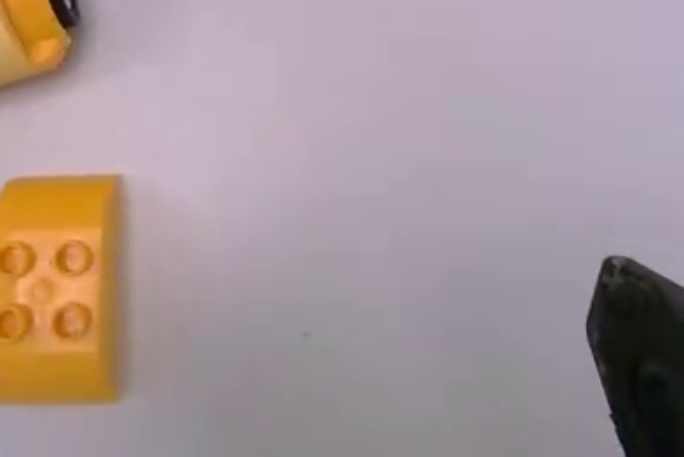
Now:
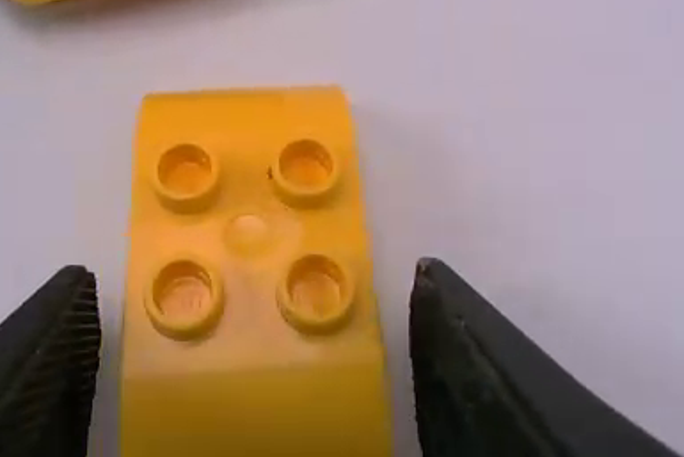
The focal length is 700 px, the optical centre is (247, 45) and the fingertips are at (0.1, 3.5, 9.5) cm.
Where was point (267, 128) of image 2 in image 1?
[58, 233]
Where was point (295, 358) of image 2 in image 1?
[60, 350]
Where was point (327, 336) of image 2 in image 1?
[75, 341]
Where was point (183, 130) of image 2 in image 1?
[14, 233]
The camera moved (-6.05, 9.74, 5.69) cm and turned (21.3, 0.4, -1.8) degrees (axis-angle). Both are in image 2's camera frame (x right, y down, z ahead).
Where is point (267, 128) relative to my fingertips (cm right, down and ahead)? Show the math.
Match in image 1: (58, 233)
Lens distortion: small
With the camera's turn undone = (58, 233) rotated by (-21.3, -0.4, 1.8) degrees = (3, 553)
Shift in y = 553 - 128 = 425 px
Pixels from centre = 553 - 45 = 508 px
Depth = (focal length * move down - pixels from centre * move ahead) / shift = (700 * 9.74 - 508 * 5.69) / 425 = (6818 - 2890.52) / 425 = 3927.48 / 425 = 9.2 cm
Right of the camera = (x - centre x) * depth / focal length = (267 - 247) * 9.2 / 700 = 0.3 cm
Down from the camera = (y - centre y) * depth / focal length = (128 - 45) * 9.2 / 700 = 1.1 cm
From the fingertips = (right, down, depth) - fingertips = (0.3, 1.1, 9.2) - (0.1, 3.5, 9.5) = (0.2, -2.4, -0.3) cm
Between the fingers? no
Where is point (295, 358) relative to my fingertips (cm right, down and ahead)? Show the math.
Match in image 1: (60, 350)
Lens distortion: small
With the camera's turn undone = (60, 350) rotated by (-21.3, -0.4, 1.8) degrees = (-18, 733)
Shift in y = 733 - 358 = 375 px
Pixels from centre = 733 - 45 = 688 px
Depth = (focal length * move down - pixels from centre * move ahead) / shift = (700 * 9.74 - 688 * 5.69) / 375 = (6818 - 3914.72) / 375 = 2903.28 / 375 = 7.7 cm
Right of the camera = (x - centre x) * depth / focal length = (295 - 247) * 7.7 / 700 = 0.5 cm
Down from the camera = (y - centre y) * depth / focal length = (358 - 45) * 7.7 / 700 = 3.4 cm
From the fingertips = (right, down, depth) - fingertips = (0.5, 3.4, 7.7) - (0.1, 3.5, 9.5) = (0.4, -0.1, -1.8) cm
Between the fingers? yes
